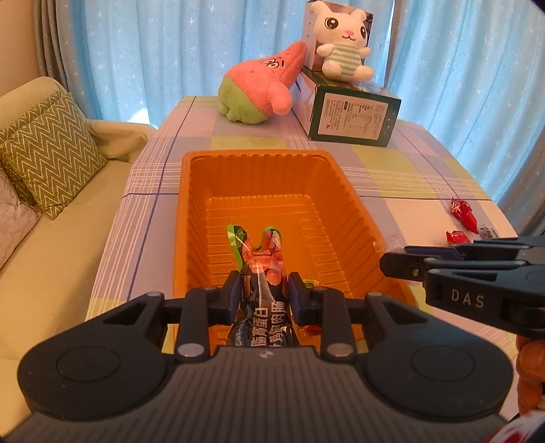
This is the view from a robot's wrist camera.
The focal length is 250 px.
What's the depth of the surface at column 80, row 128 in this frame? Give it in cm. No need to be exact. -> Roughly 78 cm
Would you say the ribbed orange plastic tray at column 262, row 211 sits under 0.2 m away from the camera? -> No
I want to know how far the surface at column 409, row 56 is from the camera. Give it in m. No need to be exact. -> Roughly 0.65 m
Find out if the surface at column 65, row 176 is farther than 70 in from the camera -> No
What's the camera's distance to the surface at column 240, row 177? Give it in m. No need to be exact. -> Roughly 0.36 m
